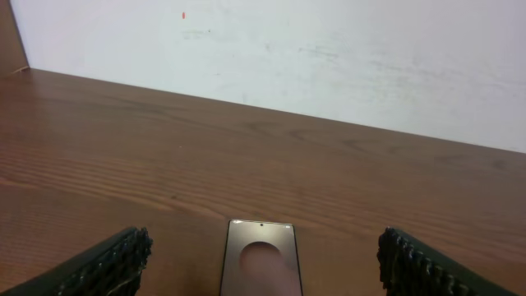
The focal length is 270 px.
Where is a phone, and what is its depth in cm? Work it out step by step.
Position in the image: (261, 262)
Edges: (224, 257), (297, 257)
Apparent size = 297 - 224 = 73 px
Physical size: about 7.7 cm
Depth = focal length * physical size / apparent size = 270 * 7.7 / 73 = 28.5 cm
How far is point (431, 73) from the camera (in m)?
0.561
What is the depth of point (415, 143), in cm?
59.3
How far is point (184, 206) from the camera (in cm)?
32.2
